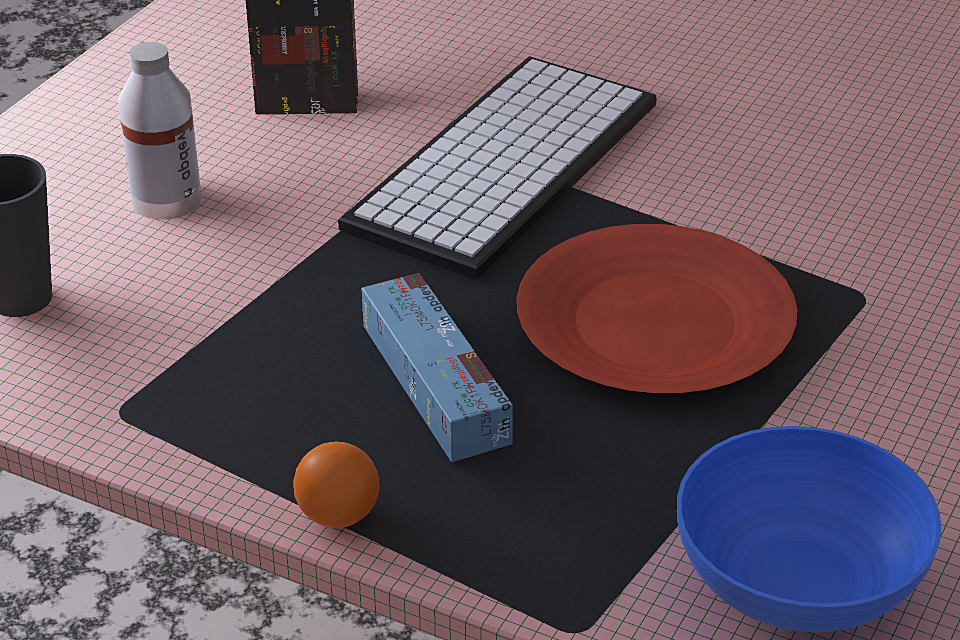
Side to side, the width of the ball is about 0.06 m.
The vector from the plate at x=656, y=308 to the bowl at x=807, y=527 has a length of 0.25 m.
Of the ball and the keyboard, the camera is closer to the ball.
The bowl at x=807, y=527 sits 1.30 m from the camera.
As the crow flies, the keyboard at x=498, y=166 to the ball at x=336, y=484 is 0.44 m.
